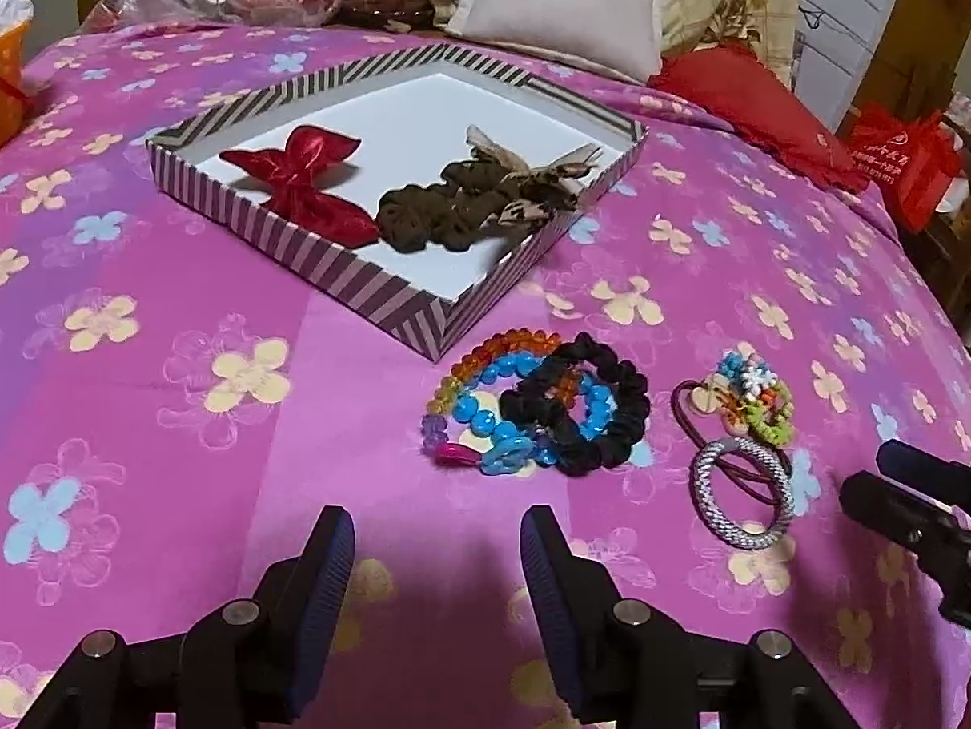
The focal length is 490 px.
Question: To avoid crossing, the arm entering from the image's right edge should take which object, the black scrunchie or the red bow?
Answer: the black scrunchie

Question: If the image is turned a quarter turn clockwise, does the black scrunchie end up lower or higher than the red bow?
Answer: lower

